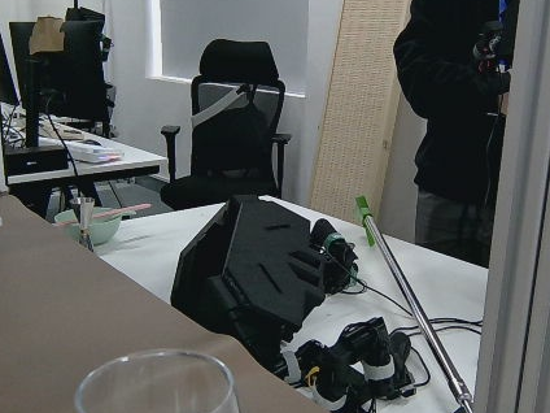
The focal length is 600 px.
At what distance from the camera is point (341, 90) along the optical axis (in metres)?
2.775

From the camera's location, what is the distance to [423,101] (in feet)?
4.074

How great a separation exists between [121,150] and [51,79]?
1.178 ft

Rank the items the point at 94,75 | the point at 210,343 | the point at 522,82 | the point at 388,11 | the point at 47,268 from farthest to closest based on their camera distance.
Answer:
the point at 388,11
the point at 94,75
the point at 47,268
the point at 210,343
the point at 522,82

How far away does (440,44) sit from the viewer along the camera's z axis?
1.270 meters

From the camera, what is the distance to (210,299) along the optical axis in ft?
2.547

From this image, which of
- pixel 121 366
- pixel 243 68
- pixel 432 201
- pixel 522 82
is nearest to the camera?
pixel 121 366

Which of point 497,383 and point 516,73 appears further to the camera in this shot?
point 497,383

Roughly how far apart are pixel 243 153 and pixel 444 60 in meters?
2.104

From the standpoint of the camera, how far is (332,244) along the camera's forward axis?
3.481ft

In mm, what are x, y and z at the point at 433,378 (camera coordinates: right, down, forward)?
(217, 235, 809)

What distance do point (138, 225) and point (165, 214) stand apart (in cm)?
10.3

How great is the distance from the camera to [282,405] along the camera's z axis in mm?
575

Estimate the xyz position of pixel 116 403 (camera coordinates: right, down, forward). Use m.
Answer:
(-0.068, 0.085, 0.267)

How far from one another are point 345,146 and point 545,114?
96.77 inches

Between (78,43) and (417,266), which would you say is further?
(78,43)

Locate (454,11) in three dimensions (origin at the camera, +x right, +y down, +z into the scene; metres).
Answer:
(0.381, -0.415, 1.243)

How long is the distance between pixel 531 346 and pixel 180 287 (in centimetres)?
53.4

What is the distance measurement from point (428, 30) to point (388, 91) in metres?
1.339

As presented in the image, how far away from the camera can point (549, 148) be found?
327 millimetres

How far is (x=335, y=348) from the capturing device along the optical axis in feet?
2.177

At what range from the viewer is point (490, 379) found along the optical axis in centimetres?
38.1

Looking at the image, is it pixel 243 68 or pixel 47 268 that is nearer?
pixel 47 268
